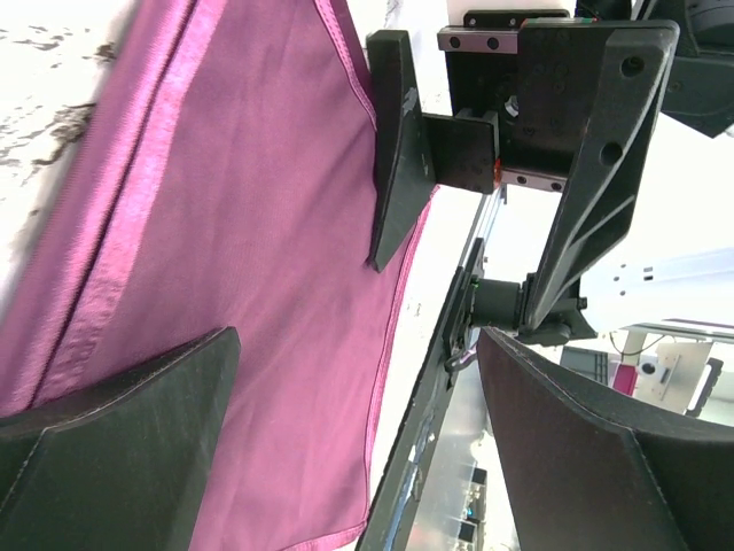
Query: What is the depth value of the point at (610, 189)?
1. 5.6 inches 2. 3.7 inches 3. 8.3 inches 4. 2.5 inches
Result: 3
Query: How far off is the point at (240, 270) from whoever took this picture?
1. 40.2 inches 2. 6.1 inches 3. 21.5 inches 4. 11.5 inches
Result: 2
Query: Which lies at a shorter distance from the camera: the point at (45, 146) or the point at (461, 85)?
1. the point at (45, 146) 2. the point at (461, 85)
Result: 1
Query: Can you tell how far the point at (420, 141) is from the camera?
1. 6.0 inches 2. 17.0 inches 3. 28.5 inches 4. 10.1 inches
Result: 4
